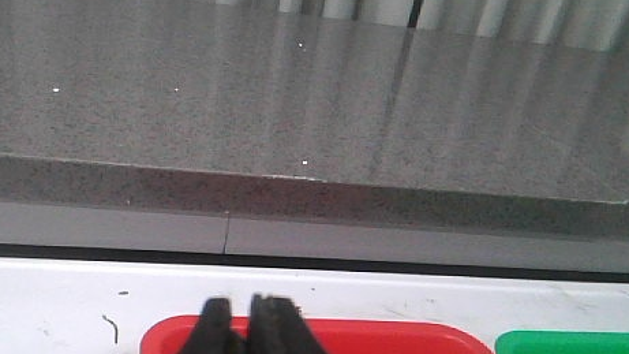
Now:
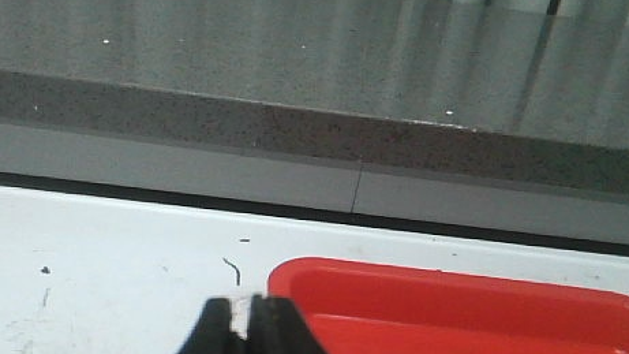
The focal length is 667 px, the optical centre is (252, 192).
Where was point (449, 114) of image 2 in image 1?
[305, 164]
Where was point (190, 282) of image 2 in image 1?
[70, 344]
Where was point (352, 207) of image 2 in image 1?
[223, 248]
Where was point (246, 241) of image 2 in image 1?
[124, 293]
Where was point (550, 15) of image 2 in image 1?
[410, 28]
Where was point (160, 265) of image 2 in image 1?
[41, 329]
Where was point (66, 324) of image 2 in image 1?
out of view
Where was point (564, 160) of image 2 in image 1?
[402, 202]
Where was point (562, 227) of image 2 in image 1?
[406, 255]
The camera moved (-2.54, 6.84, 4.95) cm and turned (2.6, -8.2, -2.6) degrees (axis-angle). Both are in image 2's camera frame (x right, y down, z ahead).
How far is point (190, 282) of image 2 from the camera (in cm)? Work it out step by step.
Same point in image 1: (70, 344)
Lens distortion: small
With the camera's turn undone = (70, 344) rotated by (-2.6, 8.2, 2.6) degrees = (161, 365)
Disparity in y = 365 - 282 = 83 px
Pixels from centre = 365 - 192 = 173 px
Depth = (focal length * move down - pixels from centre * move ahead) / disparity = (667 * 6.84 - 173 * 4.95) / 83 = (4562.28 - 856.35) / 83 = 3705.93 / 83 = 44.6 cm
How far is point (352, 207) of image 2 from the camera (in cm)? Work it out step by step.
Same point in image 1: (223, 248)
Lens distortion: small
With the camera's turn undone = (223, 248) rotated by (-2.6, 8.2, 2.6) degrees = (316, 280)
Disparity in y = 280 - 207 = 73 px
Pixels from centre = 280 - 192 = 88 px
Depth = (focal length * move down - pixels from centre * move ahead) / disparity = (667 * 6.84 - 88 * 4.95) / 73 = (4562.28 - 435.6) / 73 = 4126.68 / 73 = 56.5 cm
